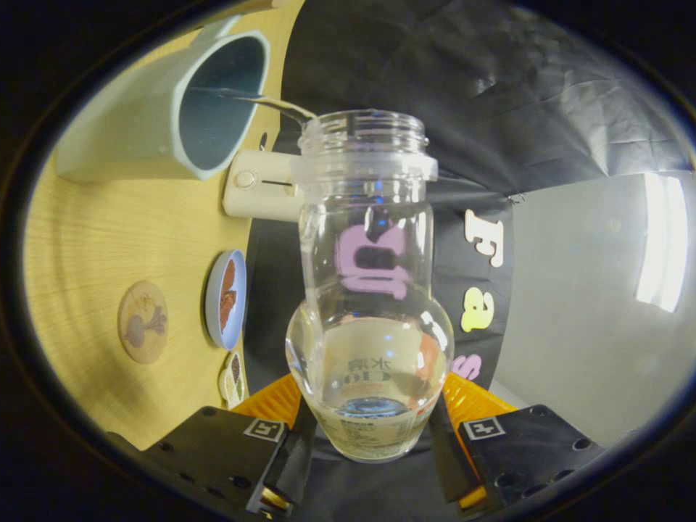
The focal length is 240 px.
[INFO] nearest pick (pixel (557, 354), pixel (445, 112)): pixel (445, 112)
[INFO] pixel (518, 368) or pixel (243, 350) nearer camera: pixel (243, 350)
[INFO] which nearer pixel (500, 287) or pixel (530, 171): pixel (530, 171)
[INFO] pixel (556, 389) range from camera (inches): 34.3
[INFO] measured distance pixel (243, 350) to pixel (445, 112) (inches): 49.6
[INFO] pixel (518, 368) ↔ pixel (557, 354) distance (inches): 13.1
